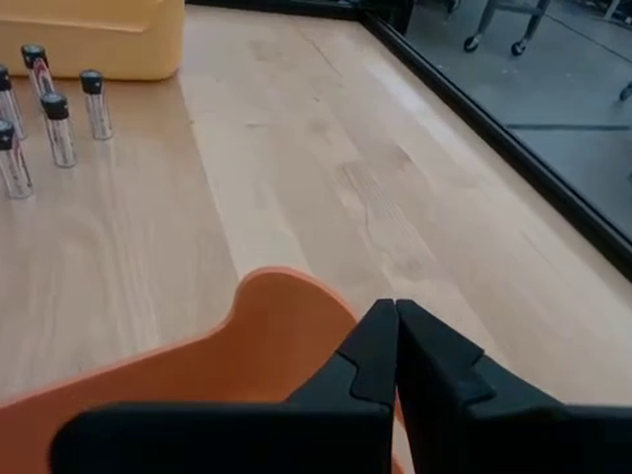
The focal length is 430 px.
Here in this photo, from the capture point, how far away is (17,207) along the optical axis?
0.893 feet

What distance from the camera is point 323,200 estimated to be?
1.068 ft

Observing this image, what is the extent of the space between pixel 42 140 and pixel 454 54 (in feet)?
10.27

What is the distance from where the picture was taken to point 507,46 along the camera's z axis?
10.851 ft

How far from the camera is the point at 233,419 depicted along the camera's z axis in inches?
1.37

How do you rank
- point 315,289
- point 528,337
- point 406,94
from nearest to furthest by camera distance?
point 315,289 < point 528,337 < point 406,94

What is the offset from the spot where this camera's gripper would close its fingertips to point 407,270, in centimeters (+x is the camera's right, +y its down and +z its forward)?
(4.2, 0.4, 17.9)

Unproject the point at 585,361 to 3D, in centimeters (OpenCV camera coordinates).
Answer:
(17.0, 7.9, 25.2)

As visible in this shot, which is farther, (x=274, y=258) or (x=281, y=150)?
(x=281, y=150)

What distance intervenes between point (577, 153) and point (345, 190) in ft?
7.77

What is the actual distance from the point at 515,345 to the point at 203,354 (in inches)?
7.38

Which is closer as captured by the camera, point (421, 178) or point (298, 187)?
point (298, 187)

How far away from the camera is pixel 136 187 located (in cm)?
30.2

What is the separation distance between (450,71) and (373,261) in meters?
2.76

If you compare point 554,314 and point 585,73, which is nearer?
point 554,314

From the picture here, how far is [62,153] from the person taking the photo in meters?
0.30

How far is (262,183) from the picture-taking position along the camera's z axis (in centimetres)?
32.8

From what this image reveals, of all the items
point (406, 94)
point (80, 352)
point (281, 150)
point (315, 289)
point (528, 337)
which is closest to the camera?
point (315, 289)

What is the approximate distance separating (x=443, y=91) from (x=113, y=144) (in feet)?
1.20

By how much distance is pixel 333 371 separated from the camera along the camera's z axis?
0.07 meters

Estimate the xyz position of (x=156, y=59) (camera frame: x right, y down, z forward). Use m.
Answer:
(-0.141, -0.157, 0.393)

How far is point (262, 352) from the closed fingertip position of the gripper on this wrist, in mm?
90

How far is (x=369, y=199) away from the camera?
337mm

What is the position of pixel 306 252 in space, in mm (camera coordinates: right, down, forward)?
(-6, 10, 284)

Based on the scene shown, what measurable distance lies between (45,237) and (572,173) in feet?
7.53

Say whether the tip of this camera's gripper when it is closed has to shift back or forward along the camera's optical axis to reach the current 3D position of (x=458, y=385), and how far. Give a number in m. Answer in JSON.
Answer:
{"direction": "back", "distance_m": 0.047}

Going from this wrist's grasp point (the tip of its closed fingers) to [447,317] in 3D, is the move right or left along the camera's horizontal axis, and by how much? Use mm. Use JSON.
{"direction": "right", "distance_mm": 62}
